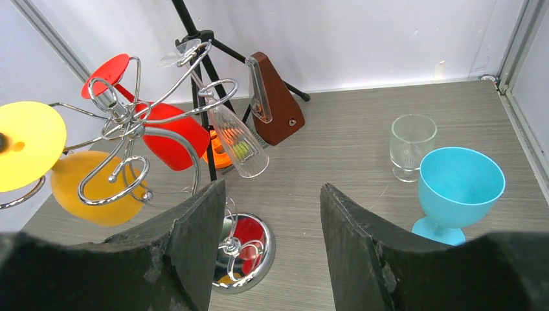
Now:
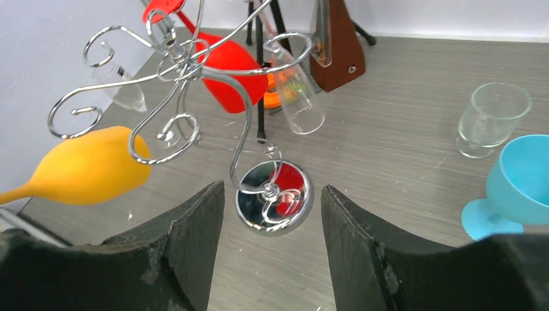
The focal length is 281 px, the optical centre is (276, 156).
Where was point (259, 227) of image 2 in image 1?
[226, 285]
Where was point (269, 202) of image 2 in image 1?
[233, 257]
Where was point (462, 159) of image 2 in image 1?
[401, 185]
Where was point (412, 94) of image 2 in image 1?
[347, 136]
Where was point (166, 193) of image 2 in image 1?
hidden
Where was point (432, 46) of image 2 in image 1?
[356, 95]
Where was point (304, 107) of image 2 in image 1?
[250, 153]
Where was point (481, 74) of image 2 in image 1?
[399, 112]
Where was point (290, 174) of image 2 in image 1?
[249, 225]
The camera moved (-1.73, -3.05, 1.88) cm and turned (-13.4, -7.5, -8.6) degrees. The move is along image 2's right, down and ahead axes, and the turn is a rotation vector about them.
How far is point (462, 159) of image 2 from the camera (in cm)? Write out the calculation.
Same point in image 1: (401, 185)
Lens distortion: small
With the camera's turn undone = (401, 185) rotated by (13.4, 7.5, 8.6) degrees = (446, 141)
Shift in y = 141 - 159 = -18 px
Pixels from centre = 141 - 156 = -15 px
Depth = (focal length * move down - pixels from centre * move ahead) / shift = (281 * (-3.05) - (-15) * 1.88) / (-18) = (-857.05 - (-28.2)) / (-18) = -828.85 / (-18) = 46.0 cm
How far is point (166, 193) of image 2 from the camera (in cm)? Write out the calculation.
Same point in image 1: hidden, so can't triangulate
Depth by eye ≈ 60.0 cm
